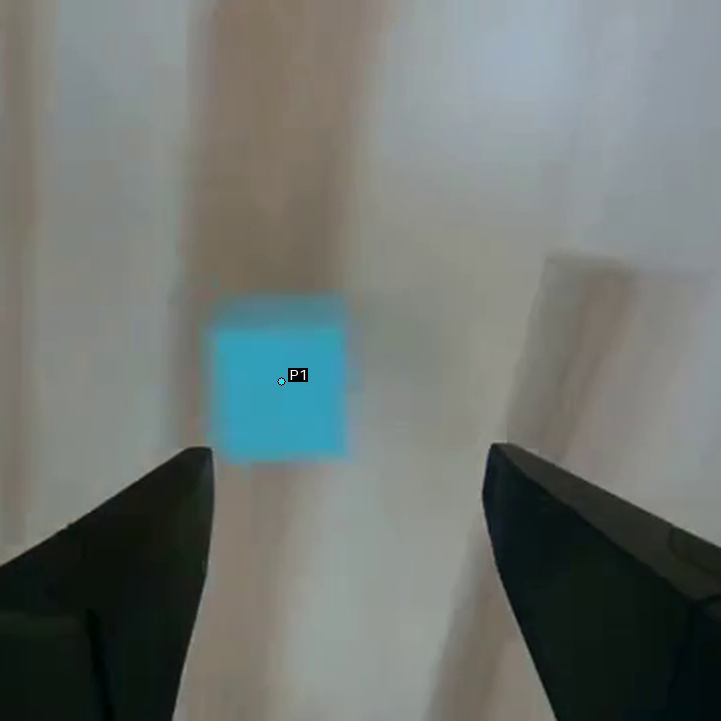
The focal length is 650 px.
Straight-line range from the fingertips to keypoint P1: 0.04 metres.
